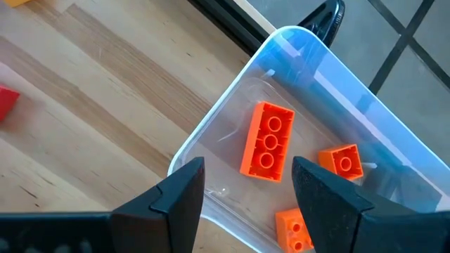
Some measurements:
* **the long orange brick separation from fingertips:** 97 mm
